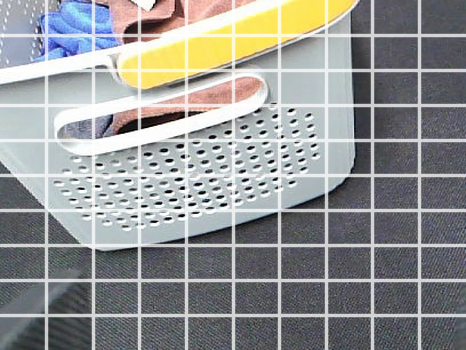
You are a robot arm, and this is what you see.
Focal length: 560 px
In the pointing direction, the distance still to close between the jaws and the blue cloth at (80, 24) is 40 centimeters.
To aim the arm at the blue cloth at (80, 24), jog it 16 centimeters to the left and 1 centimeter up.
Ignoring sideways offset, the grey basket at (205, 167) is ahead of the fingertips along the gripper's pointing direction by 24 centimeters.
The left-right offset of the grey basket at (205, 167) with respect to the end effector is 4 centimeters to the left.
